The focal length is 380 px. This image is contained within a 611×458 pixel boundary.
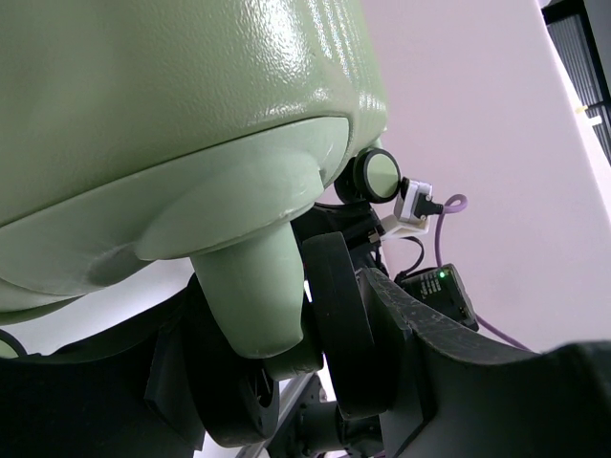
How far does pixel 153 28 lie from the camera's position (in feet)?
0.202

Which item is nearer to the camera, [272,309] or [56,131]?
[56,131]

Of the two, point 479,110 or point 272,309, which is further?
point 479,110

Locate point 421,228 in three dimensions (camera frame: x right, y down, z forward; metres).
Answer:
(0.112, -0.001, 0.361)

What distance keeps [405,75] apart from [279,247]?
71.1 cm

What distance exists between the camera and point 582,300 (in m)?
0.664

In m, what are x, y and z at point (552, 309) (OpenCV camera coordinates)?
(0.456, 0.149, 0.680)

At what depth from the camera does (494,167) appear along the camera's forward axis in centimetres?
67.9

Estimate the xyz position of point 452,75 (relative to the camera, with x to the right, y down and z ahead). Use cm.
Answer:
(26.9, -28.1, 68.1)

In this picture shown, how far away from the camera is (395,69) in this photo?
0.710 meters

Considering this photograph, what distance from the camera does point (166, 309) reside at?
0.100m

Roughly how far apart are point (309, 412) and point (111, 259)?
0.492 meters

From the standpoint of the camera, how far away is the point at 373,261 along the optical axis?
35.7cm

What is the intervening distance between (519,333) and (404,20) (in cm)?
62.7

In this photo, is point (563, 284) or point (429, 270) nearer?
point (429, 270)

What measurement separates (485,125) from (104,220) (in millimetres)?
729

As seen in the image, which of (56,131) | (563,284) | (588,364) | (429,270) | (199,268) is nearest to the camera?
(588,364)

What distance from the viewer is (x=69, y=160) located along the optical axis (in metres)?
0.064

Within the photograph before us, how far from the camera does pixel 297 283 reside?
94mm

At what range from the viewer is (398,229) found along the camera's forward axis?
36.1cm

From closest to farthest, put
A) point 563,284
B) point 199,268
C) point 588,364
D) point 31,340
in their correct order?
point 588,364 < point 199,268 < point 31,340 < point 563,284

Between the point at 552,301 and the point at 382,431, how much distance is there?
0.720 meters

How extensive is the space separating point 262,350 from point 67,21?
0.076 metres
